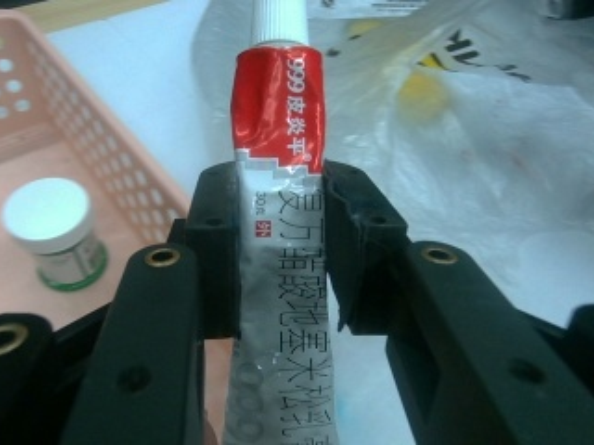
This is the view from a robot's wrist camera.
The true length of the white-lidded jar @ column 45, row 212, not its pixel size, is 64 mm.
The scene depth at the white-lidded jar @ column 45, row 212 is 197 mm.
A gripper closing on the white-lidded jar @ column 45, row 212 needs an opening of about 33 mm.
